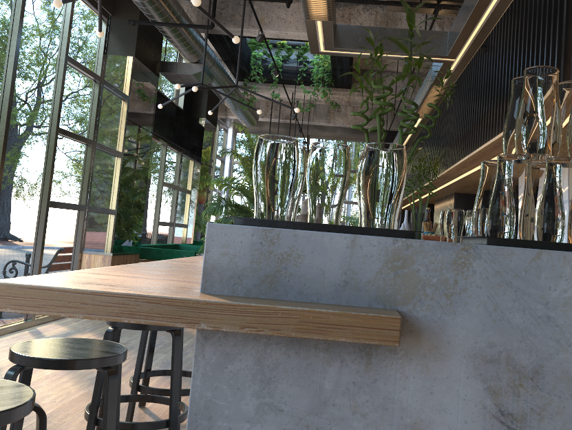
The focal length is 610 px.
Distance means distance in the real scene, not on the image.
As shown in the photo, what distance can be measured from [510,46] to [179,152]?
815cm

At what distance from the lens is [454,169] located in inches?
254

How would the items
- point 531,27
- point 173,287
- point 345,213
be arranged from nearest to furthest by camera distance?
point 173,287, point 531,27, point 345,213

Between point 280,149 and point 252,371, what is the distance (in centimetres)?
48

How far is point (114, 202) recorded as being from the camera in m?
7.76

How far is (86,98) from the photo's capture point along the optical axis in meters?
7.58

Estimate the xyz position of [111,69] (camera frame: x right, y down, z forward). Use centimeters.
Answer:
(-222, -185, 784)

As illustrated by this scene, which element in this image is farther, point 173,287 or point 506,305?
point 173,287

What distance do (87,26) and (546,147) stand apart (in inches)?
279

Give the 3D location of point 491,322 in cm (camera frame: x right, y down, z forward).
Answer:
(43, 23, 127)

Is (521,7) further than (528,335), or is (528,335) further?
(521,7)

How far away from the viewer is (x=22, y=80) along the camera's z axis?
6.13 m

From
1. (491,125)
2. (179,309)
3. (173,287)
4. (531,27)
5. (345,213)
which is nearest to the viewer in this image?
(179,309)

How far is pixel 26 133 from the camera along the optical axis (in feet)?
20.7

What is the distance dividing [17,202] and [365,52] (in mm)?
4224

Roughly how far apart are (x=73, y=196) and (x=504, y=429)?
22.9 ft

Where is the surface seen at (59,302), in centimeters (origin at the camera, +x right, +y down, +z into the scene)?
(-44, 17, 124)

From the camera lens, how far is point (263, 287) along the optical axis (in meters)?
1.32

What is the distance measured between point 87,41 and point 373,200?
6958 millimetres

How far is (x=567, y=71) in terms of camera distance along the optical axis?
3.22 meters

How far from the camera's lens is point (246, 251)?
133 cm

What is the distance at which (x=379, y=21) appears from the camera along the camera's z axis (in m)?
8.26

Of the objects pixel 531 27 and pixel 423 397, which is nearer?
pixel 423 397
